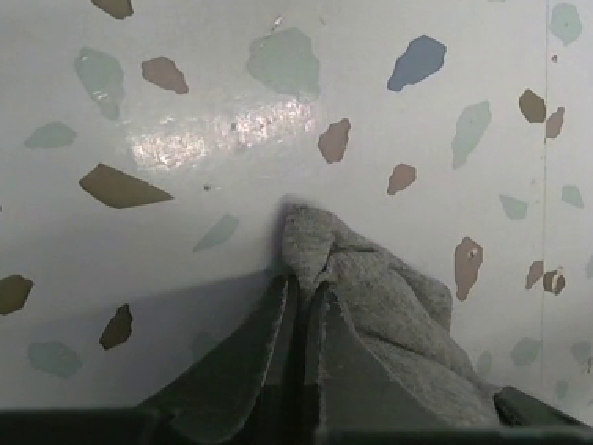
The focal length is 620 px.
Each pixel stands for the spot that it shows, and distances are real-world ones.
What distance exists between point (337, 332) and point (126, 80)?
63mm

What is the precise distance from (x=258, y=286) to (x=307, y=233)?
0.018m

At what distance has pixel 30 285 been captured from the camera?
124 mm

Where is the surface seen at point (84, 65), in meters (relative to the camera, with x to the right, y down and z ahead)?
(-0.039, -0.029, 0.116)

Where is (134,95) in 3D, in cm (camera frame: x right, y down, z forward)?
(-3.2, -2.5, 12.2)

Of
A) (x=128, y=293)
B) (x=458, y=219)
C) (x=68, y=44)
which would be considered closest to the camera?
(x=68, y=44)

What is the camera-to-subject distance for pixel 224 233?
0.141m

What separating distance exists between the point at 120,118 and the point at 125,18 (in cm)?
1.9

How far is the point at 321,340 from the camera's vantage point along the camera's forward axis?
4.07 inches

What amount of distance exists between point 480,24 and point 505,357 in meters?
0.114

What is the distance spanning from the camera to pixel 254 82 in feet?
0.436

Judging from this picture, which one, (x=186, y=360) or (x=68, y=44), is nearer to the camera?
(x=68, y=44)

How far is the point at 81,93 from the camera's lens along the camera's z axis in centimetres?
11.7

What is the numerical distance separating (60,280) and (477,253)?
11.8 centimetres

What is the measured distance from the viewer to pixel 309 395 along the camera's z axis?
0.271 ft

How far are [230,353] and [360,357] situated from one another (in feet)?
0.068

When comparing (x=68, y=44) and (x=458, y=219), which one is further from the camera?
(x=458, y=219)

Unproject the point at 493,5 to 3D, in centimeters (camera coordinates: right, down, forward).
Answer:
(5.3, -5.8, 15.8)

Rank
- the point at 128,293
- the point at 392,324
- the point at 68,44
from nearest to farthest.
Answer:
the point at 68,44, the point at 128,293, the point at 392,324

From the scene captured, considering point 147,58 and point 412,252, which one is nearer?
point 147,58

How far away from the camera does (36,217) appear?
0.121 metres

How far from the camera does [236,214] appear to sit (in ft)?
0.463

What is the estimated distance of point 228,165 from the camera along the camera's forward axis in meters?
0.136
